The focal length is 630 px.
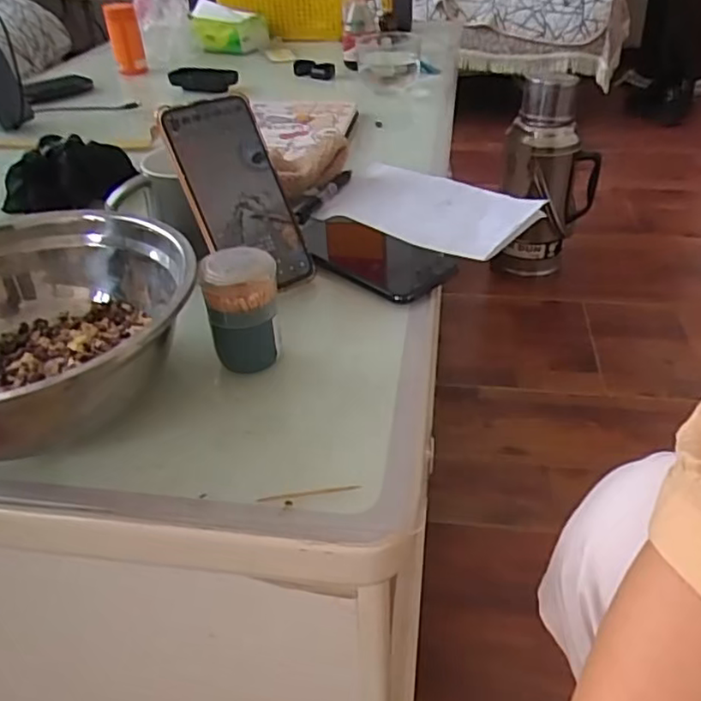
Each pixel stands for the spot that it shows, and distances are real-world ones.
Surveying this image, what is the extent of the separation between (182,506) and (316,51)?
44.31 inches

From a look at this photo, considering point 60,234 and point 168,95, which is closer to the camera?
point 60,234

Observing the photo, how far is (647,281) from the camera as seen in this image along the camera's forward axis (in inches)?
53.36

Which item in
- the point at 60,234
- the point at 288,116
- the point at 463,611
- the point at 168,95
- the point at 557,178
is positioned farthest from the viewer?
the point at 557,178

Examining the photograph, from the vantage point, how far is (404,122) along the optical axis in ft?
3.104

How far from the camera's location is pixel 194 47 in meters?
1.212

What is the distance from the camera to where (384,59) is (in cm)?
96.3

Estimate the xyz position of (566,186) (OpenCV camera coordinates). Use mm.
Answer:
(433, -328, 1259)

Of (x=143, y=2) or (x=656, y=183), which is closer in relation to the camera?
(x=143, y=2)

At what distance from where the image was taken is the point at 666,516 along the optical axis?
0.238 metres

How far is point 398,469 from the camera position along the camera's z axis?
0.356 metres

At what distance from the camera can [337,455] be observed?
363 mm

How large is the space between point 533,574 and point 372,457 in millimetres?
558

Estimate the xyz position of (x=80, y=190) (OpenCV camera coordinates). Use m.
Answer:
(-0.271, -0.161, 0.633)

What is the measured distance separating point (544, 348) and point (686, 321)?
0.298 meters

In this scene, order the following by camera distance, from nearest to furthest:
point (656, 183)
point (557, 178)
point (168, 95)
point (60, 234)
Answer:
point (60, 234) → point (168, 95) → point (557, 178) → point (656, 183)

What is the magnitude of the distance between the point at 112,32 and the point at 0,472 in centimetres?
97.9

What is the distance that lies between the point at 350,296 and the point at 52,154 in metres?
0.376

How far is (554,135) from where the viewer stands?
119.3 cm

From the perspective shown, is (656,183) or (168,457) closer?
(168,457)

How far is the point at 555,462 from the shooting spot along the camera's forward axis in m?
0.972

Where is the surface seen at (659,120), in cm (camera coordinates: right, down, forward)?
(101.0, -75.2, 206.0)

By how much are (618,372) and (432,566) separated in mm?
538
